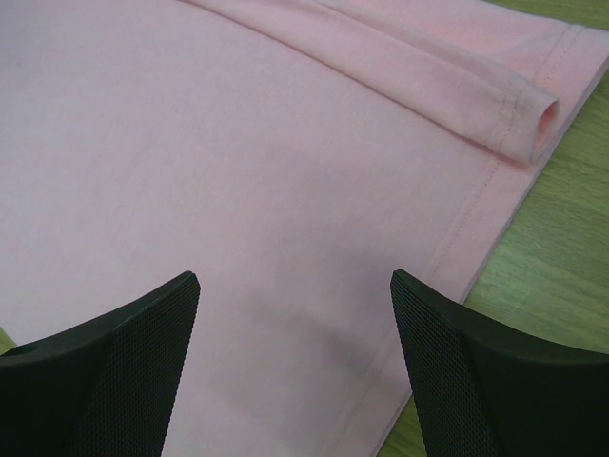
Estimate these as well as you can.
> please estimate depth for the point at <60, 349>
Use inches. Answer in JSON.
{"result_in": 3.0}
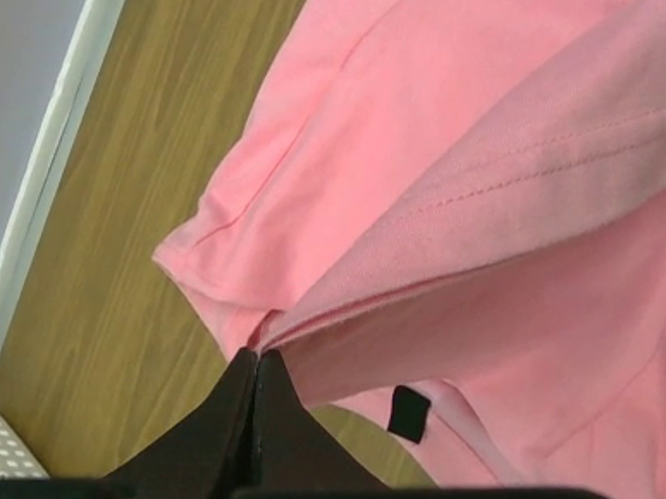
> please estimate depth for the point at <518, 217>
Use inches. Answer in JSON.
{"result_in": 7.0}
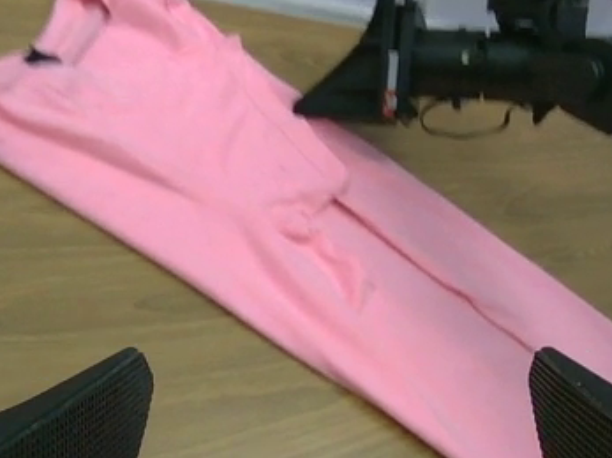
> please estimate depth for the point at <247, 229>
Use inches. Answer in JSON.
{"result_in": 19.5}
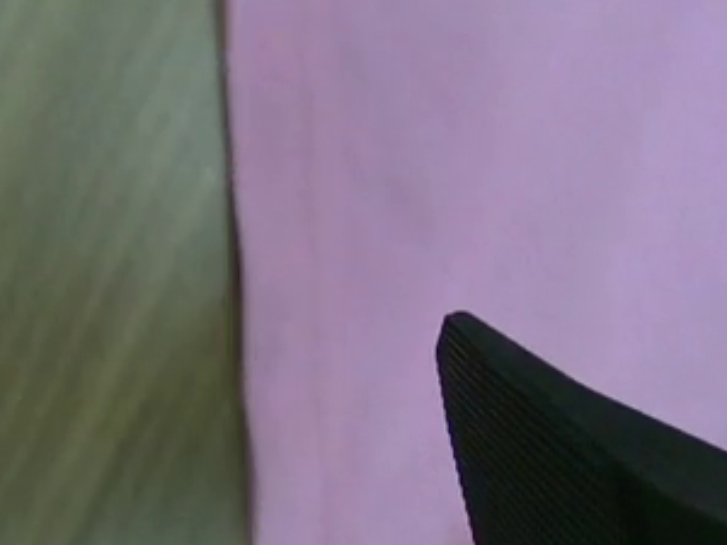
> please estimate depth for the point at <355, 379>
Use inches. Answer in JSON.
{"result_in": 8.7}
